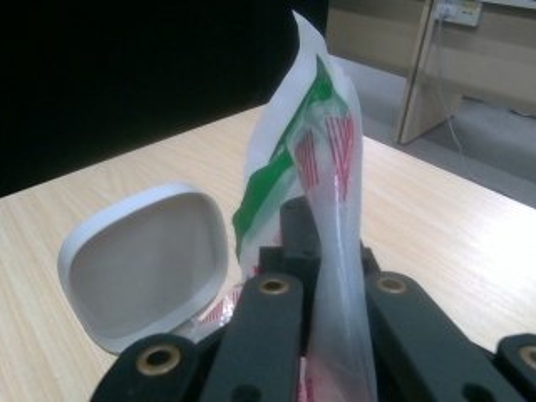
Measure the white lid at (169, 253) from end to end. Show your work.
True size ≈ 7.5 cm
Endpoints: (71, 302), (224, 226)
Apparent size = sqrt((224 - 71)^2 + (302 - 226)^2) = 171 px
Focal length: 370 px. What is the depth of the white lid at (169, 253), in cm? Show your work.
Distance from the camera = focal length * true size / apparent size = 370 * 7.5 / 171 = 16.2 cm
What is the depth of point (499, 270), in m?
0.36
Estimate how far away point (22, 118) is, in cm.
58.0
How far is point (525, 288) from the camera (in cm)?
34.0
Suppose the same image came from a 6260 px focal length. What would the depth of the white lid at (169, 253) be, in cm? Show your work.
Distance from the camera = focal length * true size / apparent size = 6260 * 7.5 / 171 = 274.6 cm
